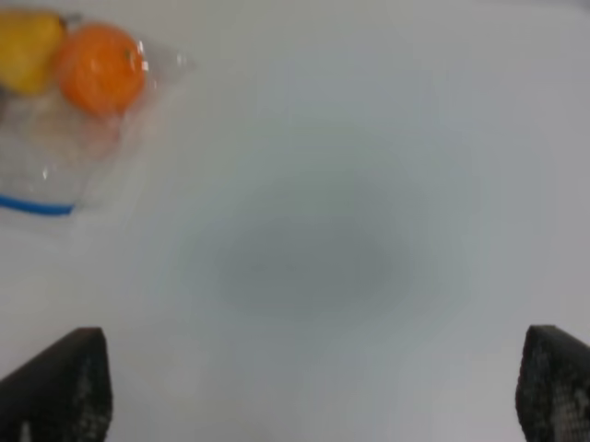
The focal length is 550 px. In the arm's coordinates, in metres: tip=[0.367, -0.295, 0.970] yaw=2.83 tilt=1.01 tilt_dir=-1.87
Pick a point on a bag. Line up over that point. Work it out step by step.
Bag: pixel (80, 77)
Spot straight below the gripper: below the picture
Error right in the picture ≈ -0.193 m
Error up in the picture ≈ 0.343 m
Picture right, in the arm's axes = (cos(yaw), sin(yaw)) = (cos(2.83), sin(2.83)) = (-0.952, 0.307)
Picture up, in the arm's axes = (-sin(yaw), cos(yaw)) = (-0.307, -0.952)
Move = error right * picture right + error up * picture up = -0.193 * (-0.952, 0.307) + 0.343 * (-0.307, -0.952) = (0.078, -0.386) m
New position = tip + move = (0.367, -0.295) + (0.078, -0.386) = (0.445, -0.681) m
Length of the move = sqrt(0.078^2 + (-0.386)^2) = 0.394 m
Lined up to begin with (within 0.02 m)? 0.394 >= 0.02, so no
